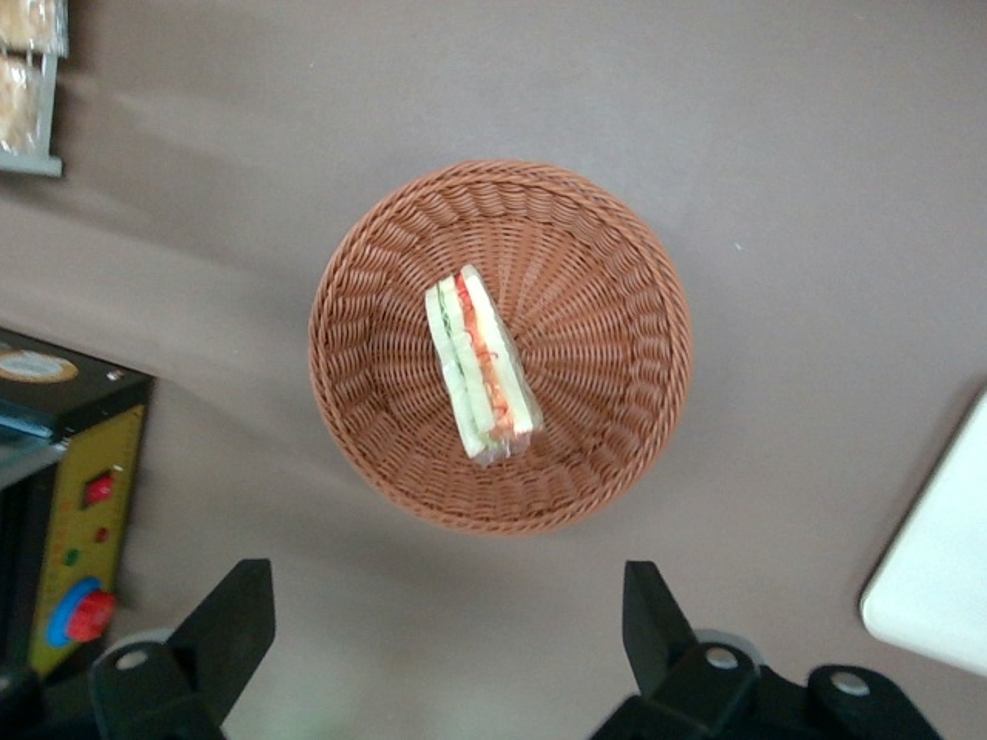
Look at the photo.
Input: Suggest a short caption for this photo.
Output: Wrapped sandwich in a wicker basket
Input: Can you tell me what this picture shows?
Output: A wrapped sandwich lies in a round woven basket on a grey surface, with black gripper fingers at the bottom, part of a black and yellow machine on the left and a white object on the right.
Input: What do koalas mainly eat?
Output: Koalas mainly eat eucalyptus leaves.
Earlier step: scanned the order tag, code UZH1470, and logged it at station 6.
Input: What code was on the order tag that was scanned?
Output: UZH1470
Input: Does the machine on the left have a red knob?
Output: Yes, it does.
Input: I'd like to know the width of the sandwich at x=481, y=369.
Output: 56 mm
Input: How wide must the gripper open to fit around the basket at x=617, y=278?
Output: 290 mm
